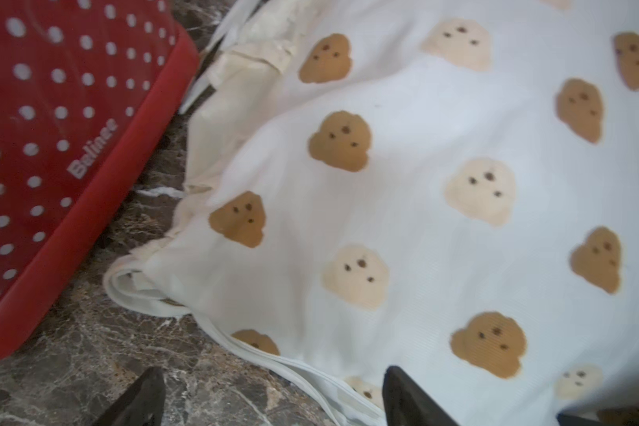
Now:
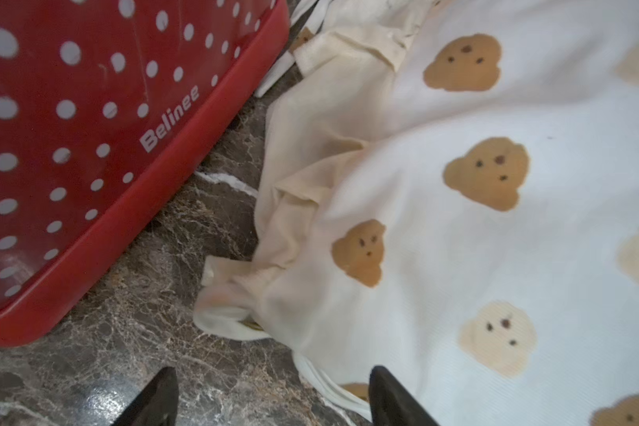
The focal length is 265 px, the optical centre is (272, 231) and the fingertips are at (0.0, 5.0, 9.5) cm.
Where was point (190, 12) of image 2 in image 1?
[85, 64]
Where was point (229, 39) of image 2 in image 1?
[133, 77]
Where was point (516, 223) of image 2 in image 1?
[365, 179]
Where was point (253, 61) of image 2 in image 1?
[167, 89]
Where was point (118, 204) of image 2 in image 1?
[62, 225]
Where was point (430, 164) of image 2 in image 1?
[295, 141]
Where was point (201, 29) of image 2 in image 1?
[101, 74]
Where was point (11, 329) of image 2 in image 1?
out of view
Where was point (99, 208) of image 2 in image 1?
[45, 230]
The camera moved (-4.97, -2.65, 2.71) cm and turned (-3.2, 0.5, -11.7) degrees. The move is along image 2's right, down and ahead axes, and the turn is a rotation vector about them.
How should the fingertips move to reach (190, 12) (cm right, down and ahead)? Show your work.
Same point in image 1: (85, 64)
Lens distortion: small
Corrected for the turn = (85, 64) rotated by (3.2, -0.5, 11.7) degrees = (115, 5)
Disparity in x = 115 - 190 = -75 px
Pixels from centre = 115 - 272 = -157 px
Depth = (focal length · move right - pixels from centre · move ahead) / disparity = (265 · (-4.97) - (-157) · 2.71) / (-75) = (-1317.05 - (-425.47)) / (-75) = -891.58 / (-75) = 11.9 cm
Right of the camera ≈ -3.7 cm
Down from the camera ≈ -9.3 cm
From the fingertips = (right, down, depth) - fingertips = (-3.7, -9.3, 11.9) - (0.0, 5.0, 9.5) = (-3.7, -14.3, 2.4) cm
Between the fingers? no
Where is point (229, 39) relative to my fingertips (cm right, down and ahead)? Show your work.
Same point in image 1: (133, 77)
Lens distortion: small
Corrected for the turn = (133, 77) rotated by (3.2, -0.5, 11.7) degrees = (162, 29)
Disparity in x = 162 - 229 = -67 px
Pixels from centre = 162 - 272 = -110 px
Depth = (focal length · move right - pixels from centre · move ahead) / disparity = (265 · (-4.97) - (-110) · 2.71) / (-67) = (-1317.05 - (-298.1)) / (-67) = -1018.95 / (-67) = 15.2 cm
Right of the camera ≈ -2.5 cm
Down from the camera ≈ -10.4 cm
From the fingertips = (right, down, depth) - fingertips = (-2.5, -10.4, 15.2) - (0.0, 5.0, 9.5) = (-2.5, -15.4, 5.7) cm
Between the fingers? no
